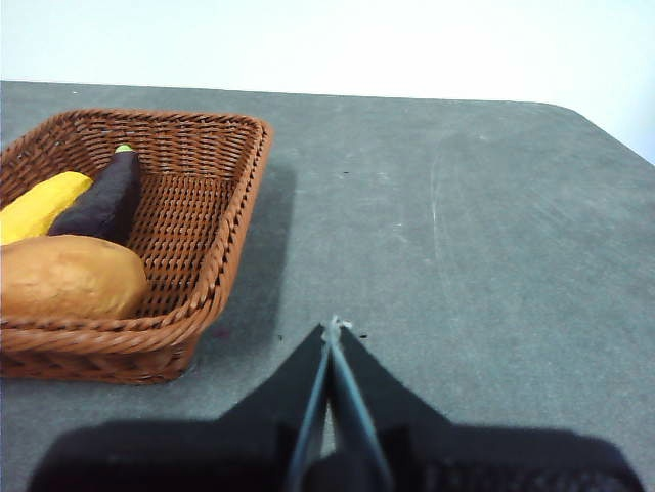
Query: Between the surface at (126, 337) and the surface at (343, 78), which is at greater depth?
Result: the surface at (343, 78)
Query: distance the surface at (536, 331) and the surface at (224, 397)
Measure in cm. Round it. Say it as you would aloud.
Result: twenty centimetres
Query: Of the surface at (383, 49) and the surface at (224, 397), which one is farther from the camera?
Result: the surface at (383, 49)
